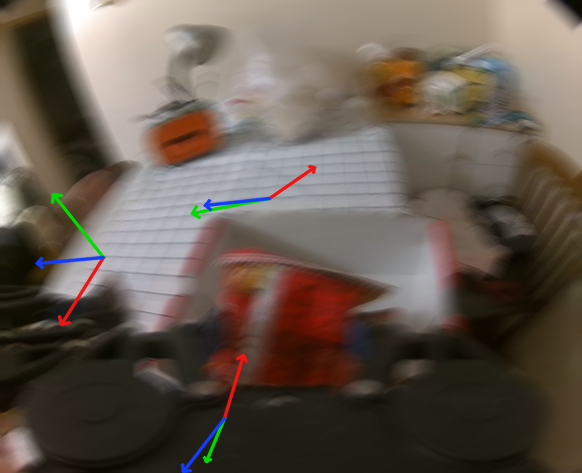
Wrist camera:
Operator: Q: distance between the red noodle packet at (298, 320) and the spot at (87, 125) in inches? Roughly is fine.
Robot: It's about 145 inches.
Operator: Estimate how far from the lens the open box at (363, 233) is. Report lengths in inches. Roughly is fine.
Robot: Roughly 12 inches.
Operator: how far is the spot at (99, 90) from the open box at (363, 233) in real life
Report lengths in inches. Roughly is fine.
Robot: That's roughly 54 inches.
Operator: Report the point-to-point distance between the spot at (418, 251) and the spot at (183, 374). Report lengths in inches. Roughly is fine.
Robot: approx 12 inches
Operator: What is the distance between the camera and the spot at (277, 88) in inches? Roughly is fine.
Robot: Close to 19 inches.
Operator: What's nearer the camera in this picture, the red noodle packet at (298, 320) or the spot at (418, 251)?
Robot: The red noodle packet at (298, 320).
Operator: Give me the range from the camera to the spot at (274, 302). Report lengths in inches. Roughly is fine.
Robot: Looks like 5 inches.
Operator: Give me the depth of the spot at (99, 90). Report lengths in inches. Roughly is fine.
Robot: 36 inches or so.
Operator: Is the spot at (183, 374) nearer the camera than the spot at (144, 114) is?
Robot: yep
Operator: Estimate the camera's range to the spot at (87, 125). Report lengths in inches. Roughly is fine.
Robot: The camera is 95 inches from the spot at (87, 125).
